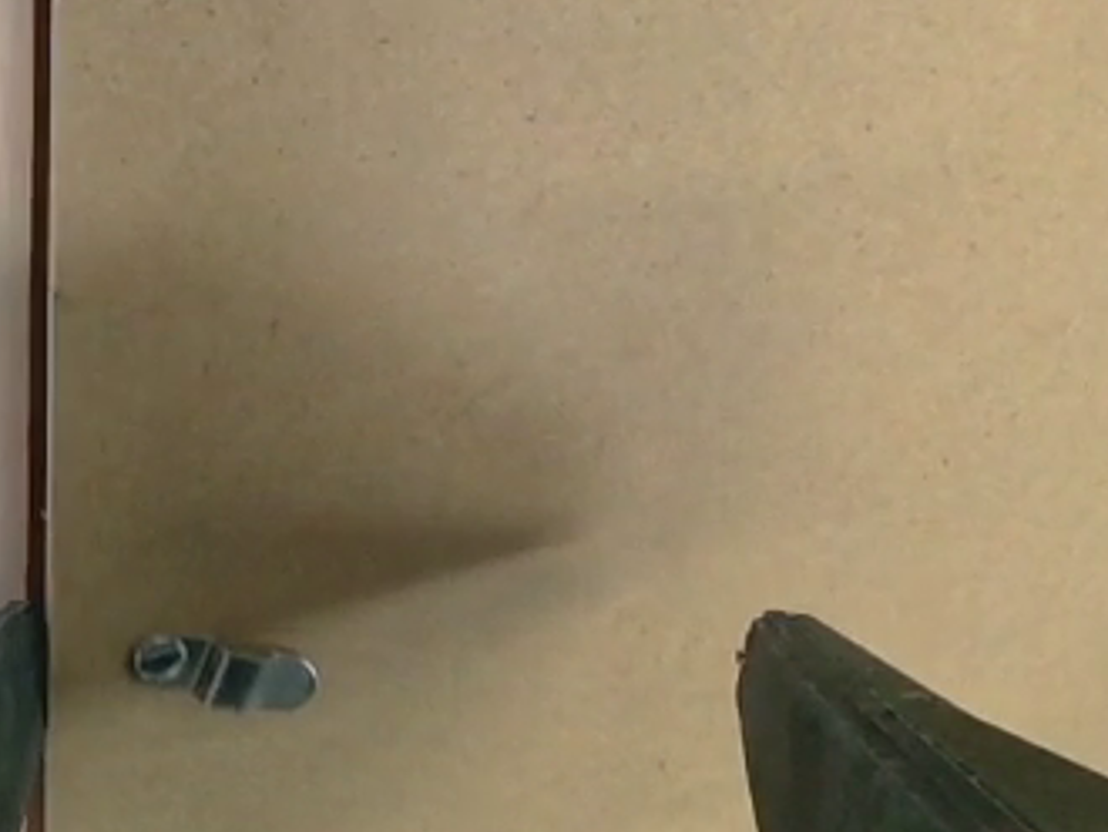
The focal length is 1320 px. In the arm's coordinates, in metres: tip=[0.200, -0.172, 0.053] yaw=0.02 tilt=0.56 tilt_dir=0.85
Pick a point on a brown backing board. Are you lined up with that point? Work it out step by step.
Brown backing board: pixel (878, 149)
Going straight down, the gripper lands at: (326, 535)
Gap right in the image ≈ 0.080 m
Gap up in the image ≈ 0.043 m
Image right, in the arm's axes = (cos(yaw), sin(yaw)) = (cos(0.02), sin(0.02)) = (1.000, 0.020)
Image up, in the arm's axes = (-sin(yaw), cos(yaw)) = (-0.020, 1.000)
Move = gap right · image right + gap up · image up = 0.080 · (1.000, 0.020) + 0.043 · (-0.020, 1.000) = (0.079, 0.045) m
Goal = tip + move = (0.200, -0.172) + (0.079, 0.045) = (0.279, -0.127) m
Length of the move = √(0.079² + 0.045²) = 0.091 m
Lined up (within 0.02 m)? 0.091 ≥ 0.02, so no
